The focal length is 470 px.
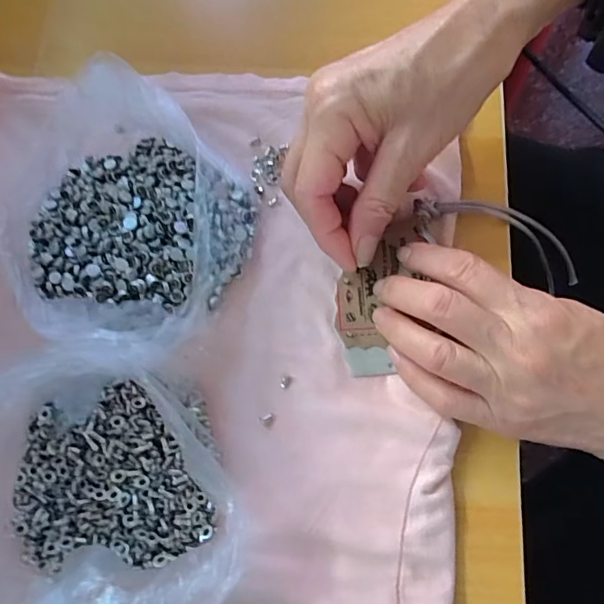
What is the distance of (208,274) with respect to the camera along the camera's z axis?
261 mm

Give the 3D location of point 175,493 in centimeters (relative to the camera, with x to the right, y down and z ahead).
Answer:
(-5.9, 9.1, 22.2)

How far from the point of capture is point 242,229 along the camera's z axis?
27.0 centimetres

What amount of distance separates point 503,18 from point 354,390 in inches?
7.04

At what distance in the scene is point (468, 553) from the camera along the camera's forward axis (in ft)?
0.706

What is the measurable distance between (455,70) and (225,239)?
0.454ft

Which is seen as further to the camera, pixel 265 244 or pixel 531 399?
pixel 265 244

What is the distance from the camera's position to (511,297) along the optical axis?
0.671 ft

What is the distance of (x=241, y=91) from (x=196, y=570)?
267mm

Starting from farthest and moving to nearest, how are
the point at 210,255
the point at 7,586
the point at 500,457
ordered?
the point at 210,255 → the point at 500,457 → the point at 7,586

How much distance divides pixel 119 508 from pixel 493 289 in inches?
7.79

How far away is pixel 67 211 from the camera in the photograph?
0.893 ft

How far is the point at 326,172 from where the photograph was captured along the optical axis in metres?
0.227

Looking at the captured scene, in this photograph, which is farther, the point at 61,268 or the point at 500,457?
the point at 61,268

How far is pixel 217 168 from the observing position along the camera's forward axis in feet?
0.903

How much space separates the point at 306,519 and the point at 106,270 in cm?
16.3

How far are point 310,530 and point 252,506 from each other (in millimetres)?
30

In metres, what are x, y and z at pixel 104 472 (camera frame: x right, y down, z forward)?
(-0.091, 0.080, 0.224)

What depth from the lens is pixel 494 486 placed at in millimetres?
221

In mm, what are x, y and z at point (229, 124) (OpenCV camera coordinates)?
(-42, -106, 301)

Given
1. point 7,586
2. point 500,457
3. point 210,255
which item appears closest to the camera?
point 7,586

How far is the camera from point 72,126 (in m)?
0.269

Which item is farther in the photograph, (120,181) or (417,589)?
(120,181)
